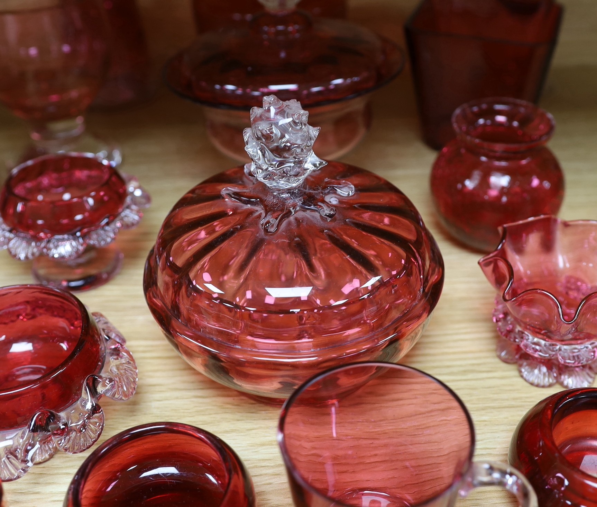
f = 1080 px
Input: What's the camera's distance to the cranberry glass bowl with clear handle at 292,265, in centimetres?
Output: 48.7 cm
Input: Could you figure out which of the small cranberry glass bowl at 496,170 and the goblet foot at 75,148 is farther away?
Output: the goblet foot
